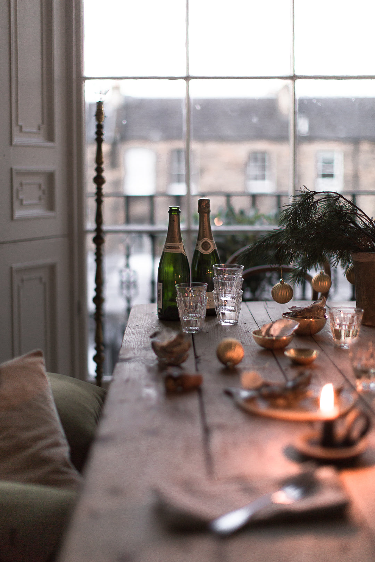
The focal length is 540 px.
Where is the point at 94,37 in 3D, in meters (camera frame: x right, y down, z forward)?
(-0.47, -1.22, 2.70)

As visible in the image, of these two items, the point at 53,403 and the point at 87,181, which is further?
the point at 87,181

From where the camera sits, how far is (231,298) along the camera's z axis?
4.85ft

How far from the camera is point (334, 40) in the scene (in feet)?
8.92

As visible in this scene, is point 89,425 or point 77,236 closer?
point 89,425

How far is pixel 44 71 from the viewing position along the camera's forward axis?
2561 mm

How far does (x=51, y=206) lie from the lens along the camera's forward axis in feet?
8.78

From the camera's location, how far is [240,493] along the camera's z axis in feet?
2.06

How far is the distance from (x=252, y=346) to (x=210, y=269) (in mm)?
404

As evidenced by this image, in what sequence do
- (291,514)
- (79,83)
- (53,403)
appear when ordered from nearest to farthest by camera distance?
(291,514)
(53,403)
(79,83)

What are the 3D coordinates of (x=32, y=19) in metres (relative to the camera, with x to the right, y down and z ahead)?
(-0.71, -1.20, 2.47)

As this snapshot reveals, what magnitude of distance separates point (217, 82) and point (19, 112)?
0.99 metres

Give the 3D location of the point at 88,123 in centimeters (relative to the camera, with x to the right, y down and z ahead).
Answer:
(-50, -80, 274)

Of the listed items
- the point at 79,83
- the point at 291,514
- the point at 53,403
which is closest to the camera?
the point at 291,514

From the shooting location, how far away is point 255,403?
89 centimetres

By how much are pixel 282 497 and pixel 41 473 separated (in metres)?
0.56

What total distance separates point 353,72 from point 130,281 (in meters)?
1.61

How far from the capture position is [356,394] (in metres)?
0.95

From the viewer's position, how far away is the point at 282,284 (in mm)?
1504

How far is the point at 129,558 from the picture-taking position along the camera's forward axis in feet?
1.73

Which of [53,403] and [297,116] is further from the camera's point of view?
[297,116]

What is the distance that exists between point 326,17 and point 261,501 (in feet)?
8.78

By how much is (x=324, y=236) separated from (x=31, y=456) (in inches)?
36.0
